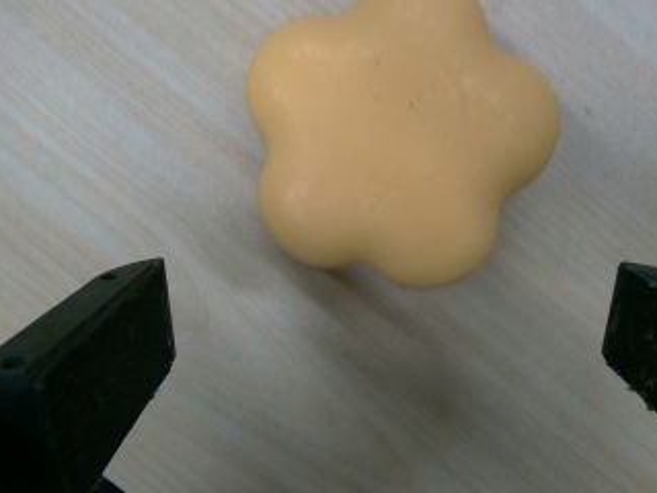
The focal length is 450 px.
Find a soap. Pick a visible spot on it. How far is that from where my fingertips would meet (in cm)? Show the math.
Where the fingertips would meet: at (383, 272), depth ≈ 11.2 cm
Soap: at (405, 140), depth ≈ 9.1 cm
Forward = object depth - fingertip depth = 9.1 - 11.2 = -2.1 cm
Right of the fingertips ≈ 0.3 cm
Down from the fingertips ≈ -2.8 cm
Straight-line distance = sqrt(forward^2 + right^2 + down^2) = sqrt((-2.1)^2 + 0.3^2 + (-2.8)^2) = 3.5 cm
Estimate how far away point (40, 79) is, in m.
0.126
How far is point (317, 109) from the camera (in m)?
0.092
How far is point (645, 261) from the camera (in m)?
0.121
